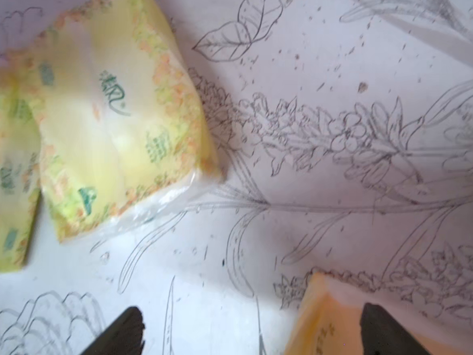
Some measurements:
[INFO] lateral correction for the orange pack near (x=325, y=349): Right
